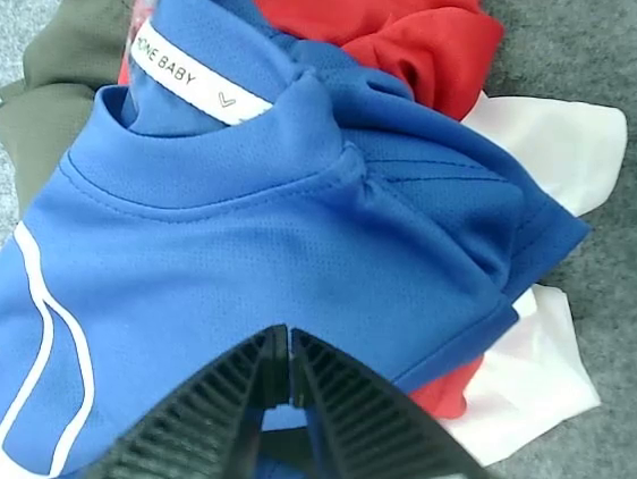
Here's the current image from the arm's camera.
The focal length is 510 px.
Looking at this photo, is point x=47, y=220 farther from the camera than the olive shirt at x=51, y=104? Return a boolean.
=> false
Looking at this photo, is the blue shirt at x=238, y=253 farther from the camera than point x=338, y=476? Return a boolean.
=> true
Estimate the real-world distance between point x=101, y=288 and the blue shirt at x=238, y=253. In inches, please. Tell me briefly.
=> Taking depth into account, point x=101, y=288 and the blue shirt at x=238, y=253 are 1.7 in apart.
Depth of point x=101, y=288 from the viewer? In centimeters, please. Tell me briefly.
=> Point x=101, y=288 has a depth from the camera of 15.0 cm.
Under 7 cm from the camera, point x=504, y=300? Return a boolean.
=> false
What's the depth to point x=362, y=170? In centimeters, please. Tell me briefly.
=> The range from the camera to point x=362, y=170 is 12.4 cm.
